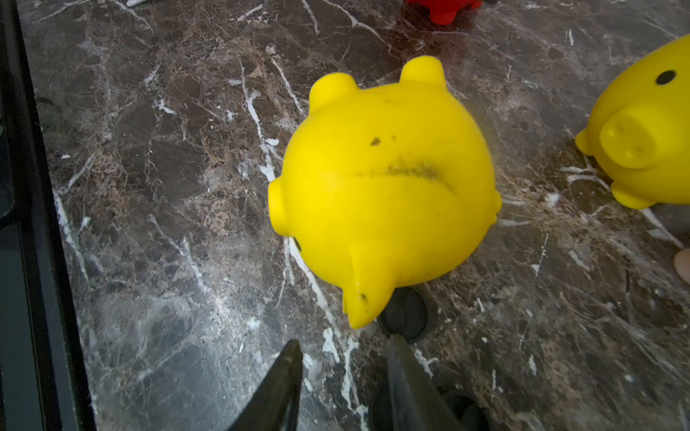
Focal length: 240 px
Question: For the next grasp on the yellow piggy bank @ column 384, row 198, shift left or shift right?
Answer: Right.

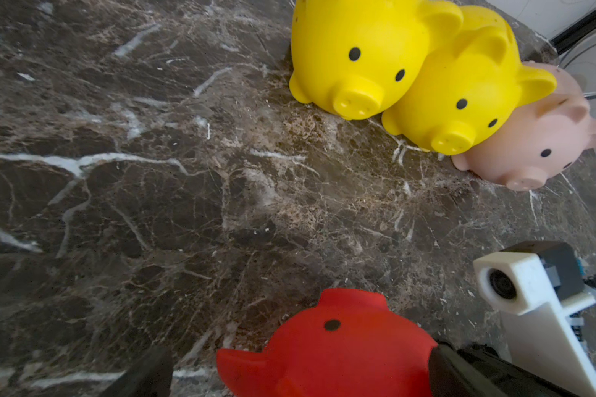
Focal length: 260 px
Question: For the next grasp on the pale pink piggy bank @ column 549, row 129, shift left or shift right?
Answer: Right.

